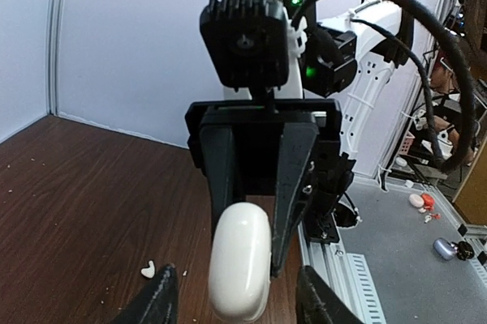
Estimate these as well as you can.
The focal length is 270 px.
[INFO] claw tip to the white earbud at pixel (148, 268) distance: 11.7 in
